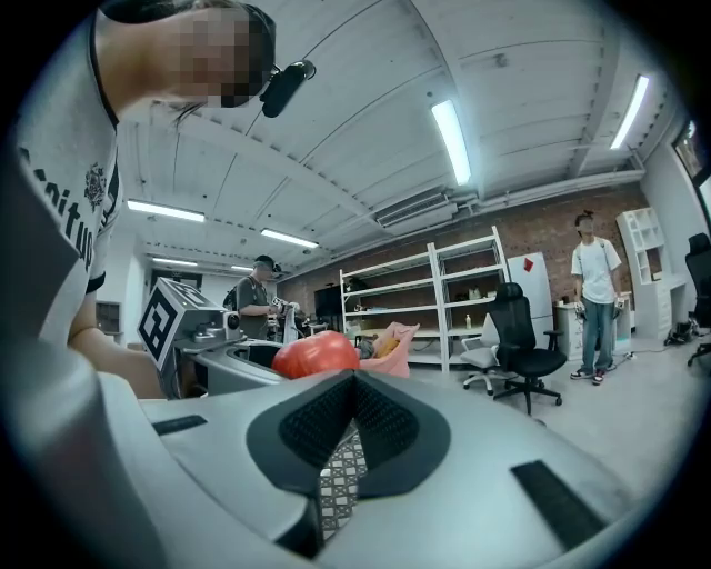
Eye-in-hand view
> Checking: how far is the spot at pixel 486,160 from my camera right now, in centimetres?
150 cm
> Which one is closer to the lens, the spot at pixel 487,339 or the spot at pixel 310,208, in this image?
The spot at pixel 487,339
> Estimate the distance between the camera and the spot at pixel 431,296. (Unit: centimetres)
261 cm
